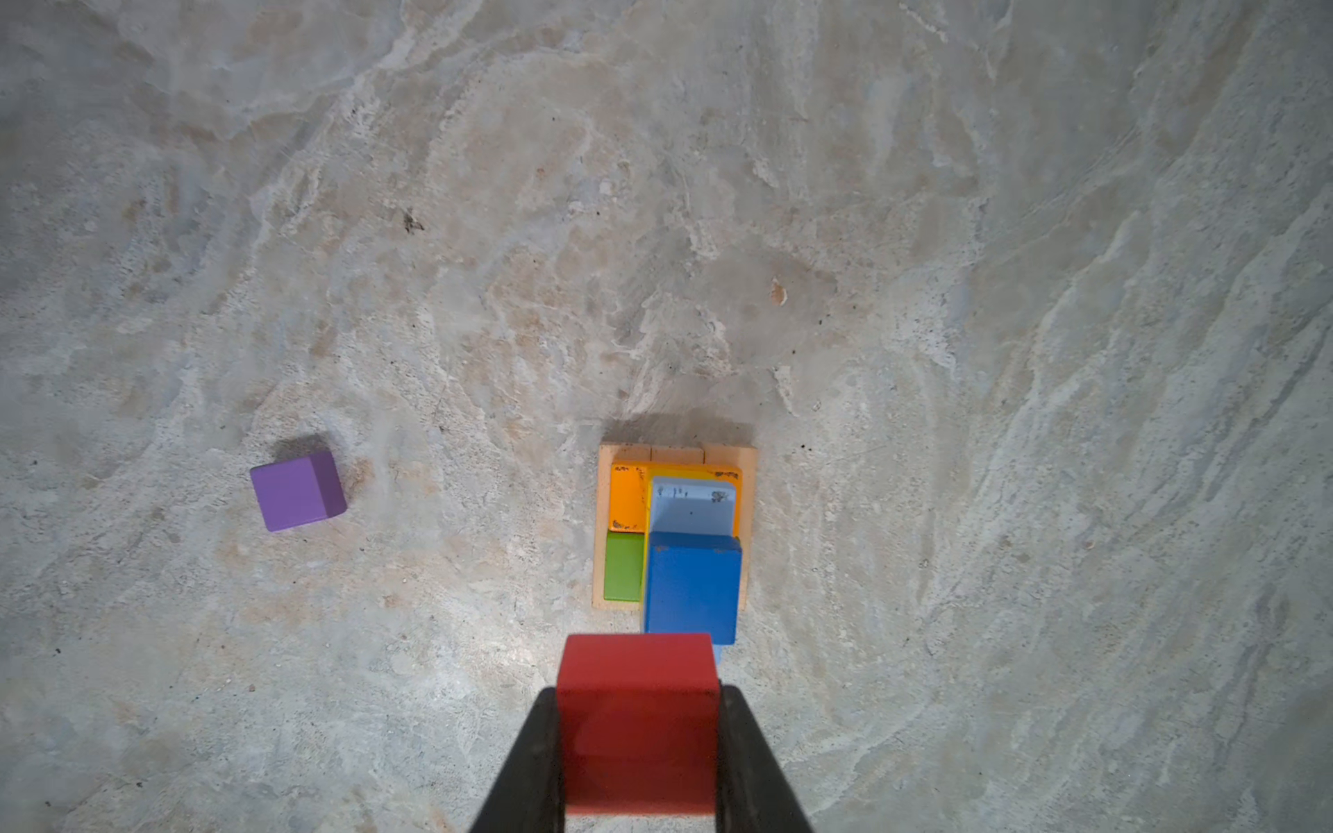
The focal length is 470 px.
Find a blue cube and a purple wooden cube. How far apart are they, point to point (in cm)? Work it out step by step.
Blue cube: at (691, 579), depth: about 15.0 cm
Purple wooden cube: at (298, 490), depth: about 21.8 cm
Offset in the image plane: about 17.7 cm
Depth offset = 21.8 - 15.0 = 6.8 cm
Total distance = sqrt(offset in the image plane^2 + depth offset^2) = sqrt(17.7^2 + 6.8^2) = 19.0 cm
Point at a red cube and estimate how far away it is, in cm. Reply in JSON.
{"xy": [636, 684], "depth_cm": 8.7}
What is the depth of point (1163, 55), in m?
0.215
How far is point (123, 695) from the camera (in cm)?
24.5
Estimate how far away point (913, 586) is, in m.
0.242
